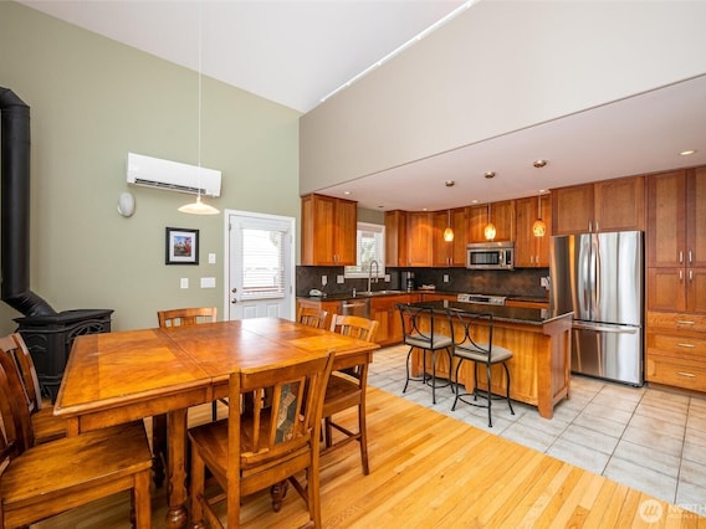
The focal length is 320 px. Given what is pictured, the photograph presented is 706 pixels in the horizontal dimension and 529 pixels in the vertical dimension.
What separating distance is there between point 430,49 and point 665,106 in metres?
1.92

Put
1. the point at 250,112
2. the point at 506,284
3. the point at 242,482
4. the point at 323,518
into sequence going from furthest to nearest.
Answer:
the point at 506,284, the point at 250,112, the point at 323,518, the point at 242,482

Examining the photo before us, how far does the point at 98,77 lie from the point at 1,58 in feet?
2.28

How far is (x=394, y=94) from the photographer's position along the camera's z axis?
3477 millimetres

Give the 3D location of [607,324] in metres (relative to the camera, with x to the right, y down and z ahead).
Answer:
(3.00, 0.71, 3.81)

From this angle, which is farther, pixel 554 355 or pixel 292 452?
pixel 554 355

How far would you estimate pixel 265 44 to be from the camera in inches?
142

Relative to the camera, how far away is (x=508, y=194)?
187 inches

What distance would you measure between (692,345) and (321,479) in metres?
3.94

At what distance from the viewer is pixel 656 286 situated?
3.56 m

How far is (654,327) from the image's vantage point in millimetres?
3537

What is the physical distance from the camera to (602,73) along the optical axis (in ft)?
7.07

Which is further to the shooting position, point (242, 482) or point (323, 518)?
point (323, 518)

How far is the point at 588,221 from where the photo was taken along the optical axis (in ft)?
13.2

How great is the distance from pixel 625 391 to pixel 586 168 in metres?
2.48

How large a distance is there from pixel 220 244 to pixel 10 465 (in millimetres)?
3118

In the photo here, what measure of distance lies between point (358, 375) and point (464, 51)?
285 cm

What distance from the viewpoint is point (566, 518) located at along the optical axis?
1.74 m

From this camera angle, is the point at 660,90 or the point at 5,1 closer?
the point at 660,90

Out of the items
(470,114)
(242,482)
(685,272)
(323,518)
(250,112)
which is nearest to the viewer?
(242,482)

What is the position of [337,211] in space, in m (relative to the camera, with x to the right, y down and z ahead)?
(-0.25, -0.85, 5.21)

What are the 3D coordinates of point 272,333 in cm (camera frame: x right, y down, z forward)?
(-60, 51, 242)

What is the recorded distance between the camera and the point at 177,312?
2848 millimetres
